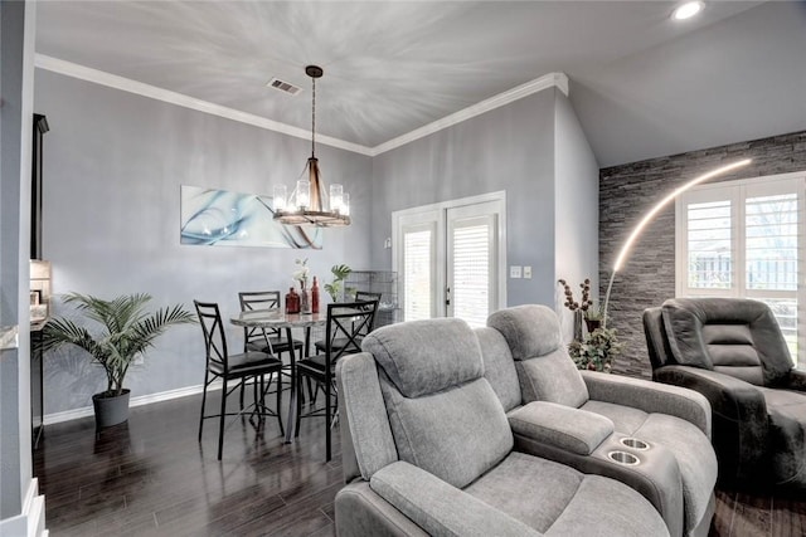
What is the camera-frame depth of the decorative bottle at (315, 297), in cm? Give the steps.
Edge pixels: (315, 276), (315, 313)
Real size across the line of sight ≈ 34.2 cm
Apparent size = 313 - 276 = 37 px
Focal length ≈ 370 px
Distance = focal length × real size / apparent size = 370 × 34.2 / 37 = 342.0 cm
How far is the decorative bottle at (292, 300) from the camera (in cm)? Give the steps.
Edge pixels: (292, 286), (292, 314)
Real size across the line of sight ≈ 23.9 cm
Apparent size = 314 - 286 = 28 px
Distance = focal length × real size / apparent size = 370 × 23.9 / 28 = 315.8 cm
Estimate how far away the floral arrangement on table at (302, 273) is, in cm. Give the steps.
Edge pixels: (298, 258), (304, 288)
Real size across the line of sight ≈ 28.2 cm
Apparent size = √((304 - 298)² + (288 - 258)²) = 31 px
Distance = focal length × real size / apparent size = 370 × 28.2 / 31 = 336.6 cm
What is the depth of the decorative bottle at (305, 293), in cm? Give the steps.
Edge pixels: (305, 278), (307, 313)
Real size across the line of sight ≈ 32.7 cm
Apparent size = √((307 - 305)² + (313 - 278)²) = 35 px
Distance = focal length × real size / apparent size = 370 × 32.7 / 35 = 345.7 cm
